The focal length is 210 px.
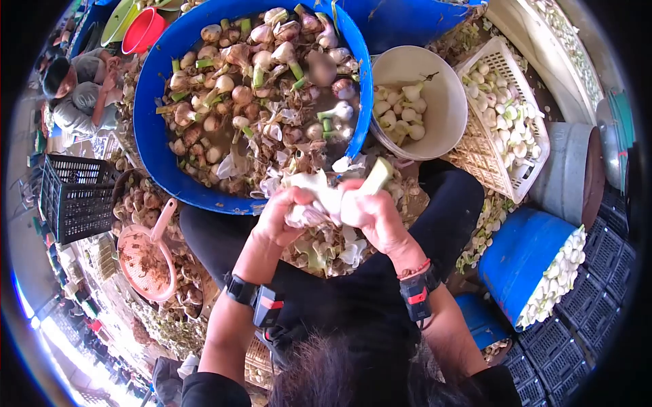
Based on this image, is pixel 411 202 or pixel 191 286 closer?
pixel 191 286

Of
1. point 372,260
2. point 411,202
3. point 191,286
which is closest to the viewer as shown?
point 372,260

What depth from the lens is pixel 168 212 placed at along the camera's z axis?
39.6 centimetres

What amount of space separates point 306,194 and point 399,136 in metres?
0.584

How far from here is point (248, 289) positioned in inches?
10.56

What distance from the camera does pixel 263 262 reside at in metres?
0.286

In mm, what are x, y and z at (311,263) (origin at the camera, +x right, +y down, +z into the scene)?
(-39, 202, 603)

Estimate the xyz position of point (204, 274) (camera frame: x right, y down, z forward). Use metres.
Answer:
(-0.342, 0.222, 0.492)

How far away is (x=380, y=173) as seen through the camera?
24.7 cm

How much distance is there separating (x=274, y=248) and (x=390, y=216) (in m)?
0.168

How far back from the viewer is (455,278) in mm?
928

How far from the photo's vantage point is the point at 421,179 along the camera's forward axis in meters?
0.575

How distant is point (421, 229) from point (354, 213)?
0.243 meters

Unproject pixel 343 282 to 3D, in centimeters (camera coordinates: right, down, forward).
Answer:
(3.8, 17.5, 39.7)

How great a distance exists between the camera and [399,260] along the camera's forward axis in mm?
290

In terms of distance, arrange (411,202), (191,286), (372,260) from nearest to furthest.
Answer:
(372,260) < (191,286) < (411,202)

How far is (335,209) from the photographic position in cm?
26.8

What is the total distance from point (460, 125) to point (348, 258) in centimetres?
47.9

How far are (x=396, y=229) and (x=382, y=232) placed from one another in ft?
0.068

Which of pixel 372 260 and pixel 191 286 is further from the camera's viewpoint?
pixel 191 286

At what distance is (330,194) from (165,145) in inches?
22.12

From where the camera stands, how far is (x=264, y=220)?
28.5 centimetres
